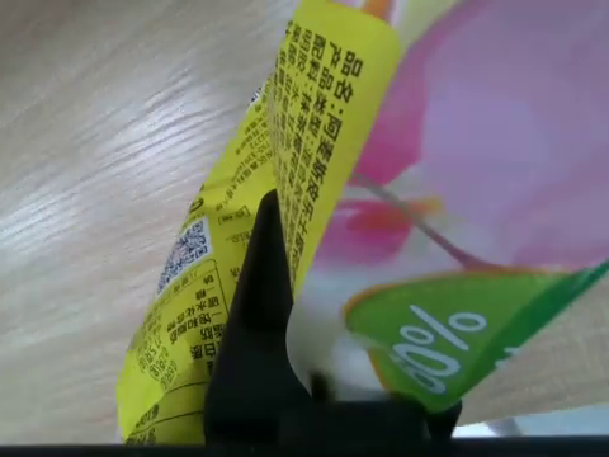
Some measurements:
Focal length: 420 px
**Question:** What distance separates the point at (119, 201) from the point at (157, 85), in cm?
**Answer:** 7.2 cm

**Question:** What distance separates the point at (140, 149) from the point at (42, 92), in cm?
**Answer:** 7.3 cm

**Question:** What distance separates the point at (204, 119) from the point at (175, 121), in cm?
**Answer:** 1.8 cm

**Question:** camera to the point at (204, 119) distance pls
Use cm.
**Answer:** 21.7 cm

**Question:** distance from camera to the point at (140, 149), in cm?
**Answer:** 22.8 cm

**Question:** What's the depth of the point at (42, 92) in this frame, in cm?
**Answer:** 23.3 cm

